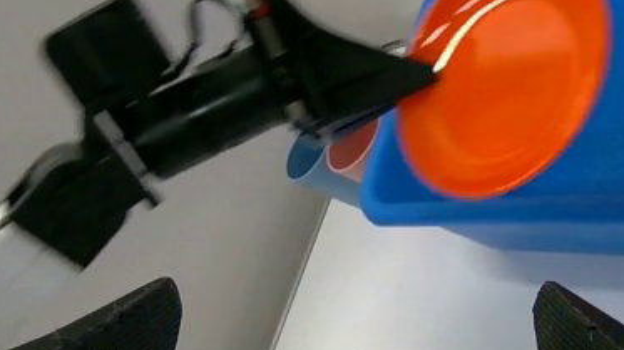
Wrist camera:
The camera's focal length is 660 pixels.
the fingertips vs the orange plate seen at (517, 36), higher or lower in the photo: lower
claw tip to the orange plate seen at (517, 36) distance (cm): 28
